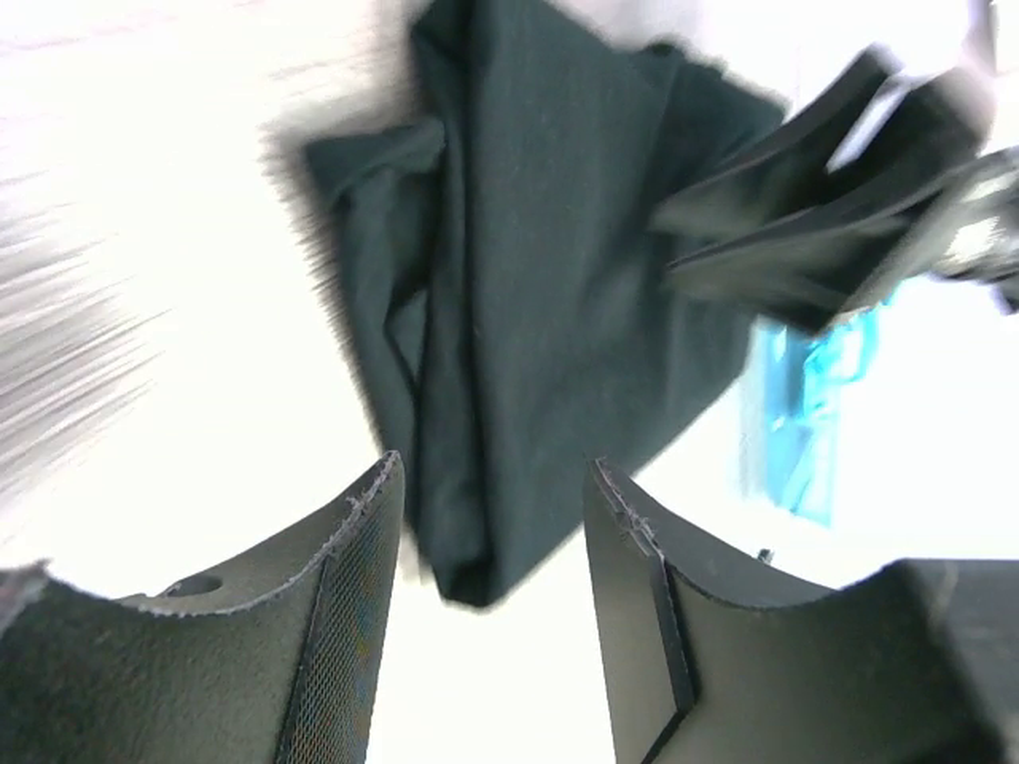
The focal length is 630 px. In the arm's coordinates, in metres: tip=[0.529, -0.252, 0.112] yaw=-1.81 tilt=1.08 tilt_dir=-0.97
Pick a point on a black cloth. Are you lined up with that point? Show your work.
Black cloth: pixel (526, 341)
Going straight down, the gripper lands at: (289, 414)
Error right in the picture ~ 0.086 m
Error up in the picture ~ 0.020 m
Picture right, in the arm's axes = (cos(yaw), sin(yaw)) = (cos(-1.81), sin(-1.81)) = (-0.237, -0.972)
Picture up, in the arm's axes = (-sin(yaw), cos(yaw)) = (0.972, -0.237)
Move = error right * picture right + error up * picture up = 0.086 * (-0.237, -0.972) + 0.020 * (0.972, -0.237) = (-0.001, -0.088) m
Goal = tip + move = (0.529, -0.252) + (-0.001, -0.088) = (0.528, -0.340) m
Length of the move = sqrt((-0.001)**2 + (-0.088)**2) = 0.088 m
Lined up (within 0.02 m)? 0.088 >= 0.02, so no
